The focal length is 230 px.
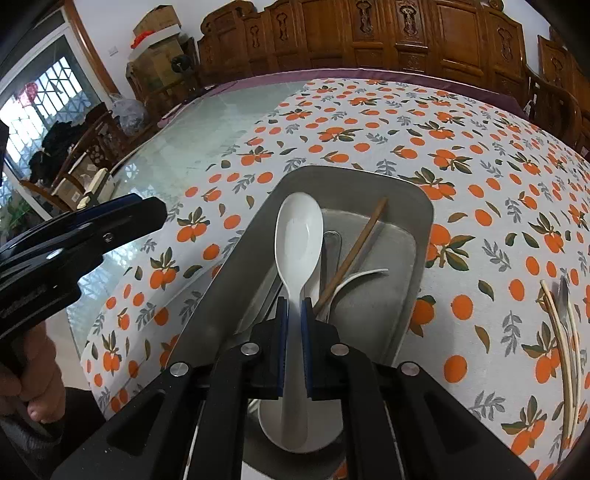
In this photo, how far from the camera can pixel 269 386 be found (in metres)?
0.07

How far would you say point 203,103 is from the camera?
2.171 ft

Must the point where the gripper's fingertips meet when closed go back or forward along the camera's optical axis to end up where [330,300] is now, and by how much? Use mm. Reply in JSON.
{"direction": "forward", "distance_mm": 20}

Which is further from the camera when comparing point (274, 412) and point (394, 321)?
point (394, 321)

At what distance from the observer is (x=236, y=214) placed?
256 millimetres

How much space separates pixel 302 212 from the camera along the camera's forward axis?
0.16m

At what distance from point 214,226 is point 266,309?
0.417 ft

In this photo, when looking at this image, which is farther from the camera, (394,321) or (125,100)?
(125,100)

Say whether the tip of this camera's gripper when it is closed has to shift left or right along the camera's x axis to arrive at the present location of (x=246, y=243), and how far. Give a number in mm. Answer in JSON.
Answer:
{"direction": "left", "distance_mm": 36}

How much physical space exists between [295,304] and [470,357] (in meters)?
0.14

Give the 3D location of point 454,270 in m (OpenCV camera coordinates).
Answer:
(0.135, 0.018, 0.156)

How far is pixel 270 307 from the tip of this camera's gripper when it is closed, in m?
0.06

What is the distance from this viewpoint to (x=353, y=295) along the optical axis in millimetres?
169

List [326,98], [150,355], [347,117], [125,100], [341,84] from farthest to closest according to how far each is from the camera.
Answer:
1. [125,100]
2. [341,84]
3. [326,98]
4. [347,117]
5. [150,355]

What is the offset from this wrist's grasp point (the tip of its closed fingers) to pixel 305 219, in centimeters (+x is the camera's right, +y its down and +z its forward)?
(0.7, -5.7, 2.6)

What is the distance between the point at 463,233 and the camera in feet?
0.56

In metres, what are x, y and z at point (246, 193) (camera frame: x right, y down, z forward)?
(-0.059, -0.069, 0.273)

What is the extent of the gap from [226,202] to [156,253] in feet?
0.38

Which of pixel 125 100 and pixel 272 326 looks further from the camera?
pixel 125 100

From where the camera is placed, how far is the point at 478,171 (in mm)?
201

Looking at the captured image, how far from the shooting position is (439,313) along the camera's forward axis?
143 mm

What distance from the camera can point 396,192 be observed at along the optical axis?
0.16 meters

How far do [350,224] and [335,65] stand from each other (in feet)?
3.87

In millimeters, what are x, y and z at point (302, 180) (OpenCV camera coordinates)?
(8, -60, 193)

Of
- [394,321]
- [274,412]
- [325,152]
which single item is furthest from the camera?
[325,152]

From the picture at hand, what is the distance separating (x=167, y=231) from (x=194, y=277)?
0.337 feet

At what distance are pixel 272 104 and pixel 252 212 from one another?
342 millimetres
